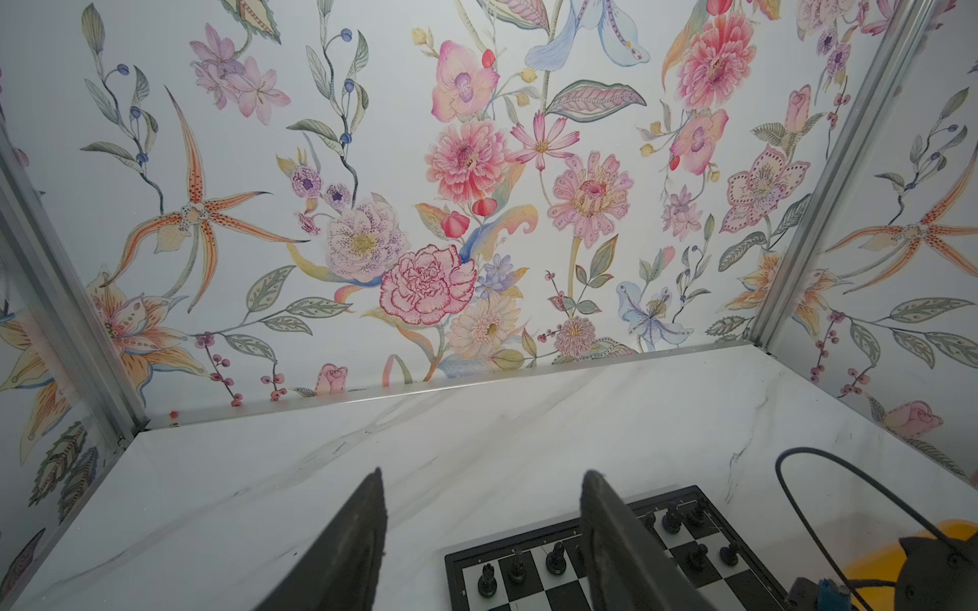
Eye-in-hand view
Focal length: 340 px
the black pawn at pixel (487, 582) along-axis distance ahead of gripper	11.1 centimeters.
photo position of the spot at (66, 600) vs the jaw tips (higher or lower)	Lower.
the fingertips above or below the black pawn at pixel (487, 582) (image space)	Above.
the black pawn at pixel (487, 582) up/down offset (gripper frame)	Down 27.3 centimeters.
